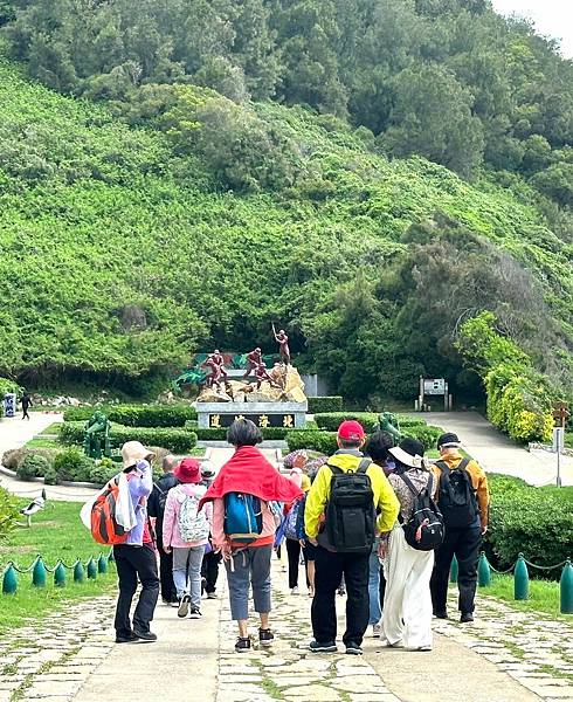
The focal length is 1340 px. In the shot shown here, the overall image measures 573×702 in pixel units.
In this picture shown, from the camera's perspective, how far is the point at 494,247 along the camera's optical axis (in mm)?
54094

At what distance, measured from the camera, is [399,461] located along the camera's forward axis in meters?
10.1

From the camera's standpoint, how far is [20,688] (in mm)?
7359

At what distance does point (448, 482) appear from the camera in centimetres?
1096

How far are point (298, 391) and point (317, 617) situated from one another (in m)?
35.2

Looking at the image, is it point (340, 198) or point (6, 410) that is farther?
point (340, 198)

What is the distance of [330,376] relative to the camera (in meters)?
56.6

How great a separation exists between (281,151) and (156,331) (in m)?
21.8

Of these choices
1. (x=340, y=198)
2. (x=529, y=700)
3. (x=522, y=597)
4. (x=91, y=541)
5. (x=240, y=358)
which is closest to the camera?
(x=529, y=700)

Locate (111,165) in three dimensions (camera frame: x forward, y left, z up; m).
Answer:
(74.19, 9.68, 10.26)

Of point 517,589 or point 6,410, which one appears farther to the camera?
point 6,410

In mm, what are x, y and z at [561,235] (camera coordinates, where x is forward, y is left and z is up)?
(79250, -16290, 6814)

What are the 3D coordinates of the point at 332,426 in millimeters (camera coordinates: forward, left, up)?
(42531, -1466, -2394)

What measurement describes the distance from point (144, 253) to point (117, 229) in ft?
10.9

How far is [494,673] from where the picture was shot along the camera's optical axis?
7852mm

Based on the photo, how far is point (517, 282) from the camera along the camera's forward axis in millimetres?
50531

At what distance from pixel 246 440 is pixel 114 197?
205ft

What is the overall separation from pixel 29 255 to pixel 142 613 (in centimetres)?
5370

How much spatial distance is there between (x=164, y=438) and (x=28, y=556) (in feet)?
62.3

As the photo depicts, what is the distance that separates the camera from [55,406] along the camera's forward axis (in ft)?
171

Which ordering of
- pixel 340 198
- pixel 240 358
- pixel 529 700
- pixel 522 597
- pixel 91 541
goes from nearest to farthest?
pixel 529 700 → pixel 522 597 → pixel 91 541 → pixel 240 358 → pixel 340 198

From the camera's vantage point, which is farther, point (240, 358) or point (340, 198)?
point (340, 198)

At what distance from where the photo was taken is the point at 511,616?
11680mm
